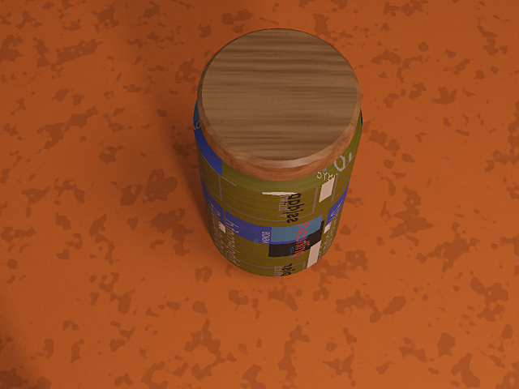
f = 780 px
Quick one: the point at <325, 141> nearer the lens than the point at <254, 238>?
Yes
Quick one: the jar located at <276, 147> nearer the lens than the point at <173, 42>?
Yes
Quick one: the point at <276, 237> nearer the lens than the point at <143, 45>?
Yes
Quick one: the point at <315, 357> nearer the lens than the point at <255, 70>?
No
